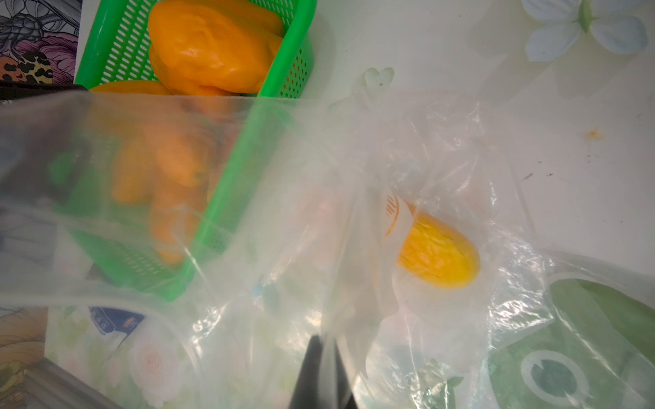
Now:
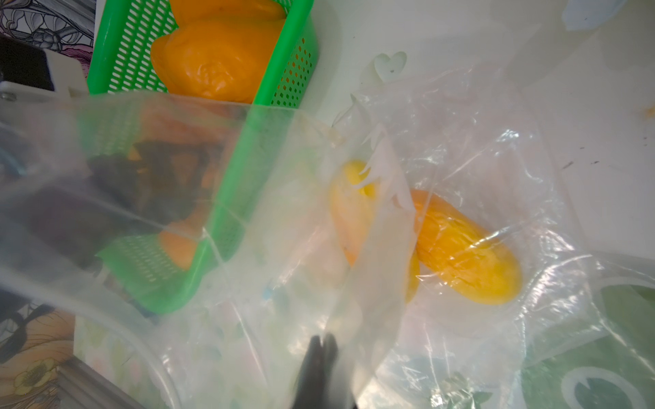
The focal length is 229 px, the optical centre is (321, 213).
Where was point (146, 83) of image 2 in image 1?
[140, 79]
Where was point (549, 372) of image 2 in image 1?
[510, 356]
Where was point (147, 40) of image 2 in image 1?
[143, 37]
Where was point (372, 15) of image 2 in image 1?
[364, 32]
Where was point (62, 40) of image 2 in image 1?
[44, 27]
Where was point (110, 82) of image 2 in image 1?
[102, 75]
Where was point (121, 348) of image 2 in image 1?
[100, 347]
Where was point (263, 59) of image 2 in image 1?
[262, 66]
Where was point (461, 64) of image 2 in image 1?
[441, 83]
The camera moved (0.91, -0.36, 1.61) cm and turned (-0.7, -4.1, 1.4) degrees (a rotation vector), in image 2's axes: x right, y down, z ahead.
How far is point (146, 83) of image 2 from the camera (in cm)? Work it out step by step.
In image 1: (140, 79)
Lens distortion: small, but non-square pixels can throw off triangulation
Depth by eye ≈ 31.8 cm
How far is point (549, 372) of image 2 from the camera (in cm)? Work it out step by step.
In image 1: (510, 356)
Lens distortion: small, but non-square pixels can throw off triangulation
Depth by eye ≈ 20.0 cm
